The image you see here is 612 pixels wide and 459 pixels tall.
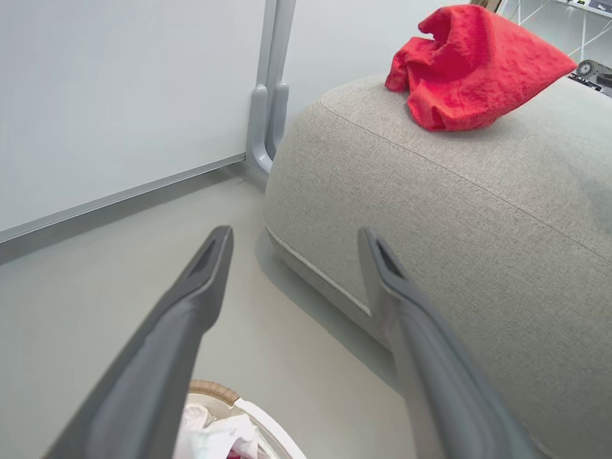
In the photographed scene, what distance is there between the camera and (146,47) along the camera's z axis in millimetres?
439

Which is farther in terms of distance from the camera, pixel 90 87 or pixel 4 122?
pixel 90 87

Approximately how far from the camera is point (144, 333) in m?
0.066

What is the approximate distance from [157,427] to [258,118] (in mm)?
700

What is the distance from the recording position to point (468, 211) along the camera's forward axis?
32.2 cm

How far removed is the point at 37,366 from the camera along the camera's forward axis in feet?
1.255

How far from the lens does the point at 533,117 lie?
0.418 meters

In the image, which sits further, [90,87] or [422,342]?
[90,87]

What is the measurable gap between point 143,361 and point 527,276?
1.132ft

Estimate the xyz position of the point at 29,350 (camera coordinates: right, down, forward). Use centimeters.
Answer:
(-37.7, 16.7, 39.2)

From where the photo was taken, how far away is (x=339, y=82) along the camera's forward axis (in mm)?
866

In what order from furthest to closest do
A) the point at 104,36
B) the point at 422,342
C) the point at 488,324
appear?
the point at 104,36, the point at 488,324, the point at 422,342

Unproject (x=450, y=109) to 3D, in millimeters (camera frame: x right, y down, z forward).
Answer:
(158, -132, 341)

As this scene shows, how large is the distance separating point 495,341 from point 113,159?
601 mm

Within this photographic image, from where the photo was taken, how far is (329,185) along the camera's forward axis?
39.4 cm

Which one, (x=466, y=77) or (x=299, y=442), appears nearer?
(x=466, y=77)

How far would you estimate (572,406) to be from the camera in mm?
315

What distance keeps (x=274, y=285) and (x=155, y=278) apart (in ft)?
0.688

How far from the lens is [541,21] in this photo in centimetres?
286.2

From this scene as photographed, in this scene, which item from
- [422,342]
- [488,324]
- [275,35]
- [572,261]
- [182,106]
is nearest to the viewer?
[422,342]

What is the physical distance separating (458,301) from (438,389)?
0.318 meters

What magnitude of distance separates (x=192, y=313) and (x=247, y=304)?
0.476 m

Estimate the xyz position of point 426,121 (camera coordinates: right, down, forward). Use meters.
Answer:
(0.137, -0.124, 0.355)
